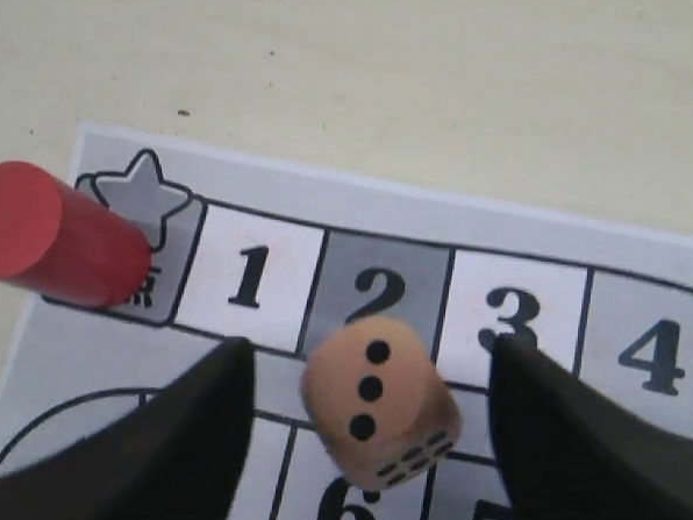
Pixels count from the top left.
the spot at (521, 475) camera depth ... 10.4 centimetres
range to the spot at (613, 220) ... 19.9 centimetres
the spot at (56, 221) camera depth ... 16.2 centimetres
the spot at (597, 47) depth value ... 21.4 centimetres
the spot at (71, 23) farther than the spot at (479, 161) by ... 3.4 centimetres
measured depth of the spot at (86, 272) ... 18.1 centimetres
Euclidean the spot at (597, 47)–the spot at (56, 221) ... 19.5 centimetres
